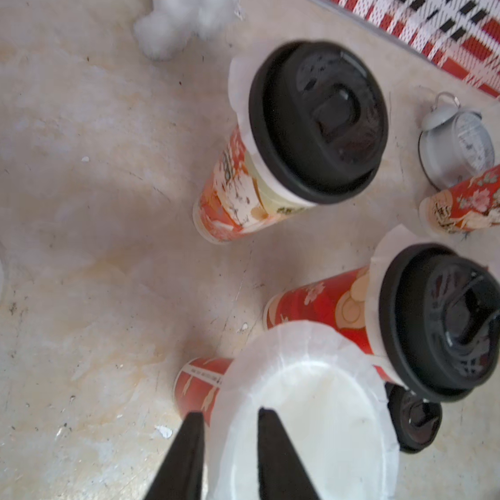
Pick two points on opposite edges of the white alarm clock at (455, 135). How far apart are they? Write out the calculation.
Real span ≈ 11.3 cm
Edge pixels: (419, 150), (483, 124)
Span in pixels = sqrt((483 - 419)^2 + (150 - 124)^2) = 69 px
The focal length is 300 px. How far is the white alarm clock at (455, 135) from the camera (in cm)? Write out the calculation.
Depth = focal length * real span / span in pixels = 300 * 11.3 / 69 = 49.1 cm
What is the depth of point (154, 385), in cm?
27.3
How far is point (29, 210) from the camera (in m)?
0.26
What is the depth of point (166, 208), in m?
0.31
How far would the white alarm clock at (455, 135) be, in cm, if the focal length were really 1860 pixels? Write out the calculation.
Depth = focal length * real span / span in pixels = 1860 * 11.3 / 69 = 304.6 cm
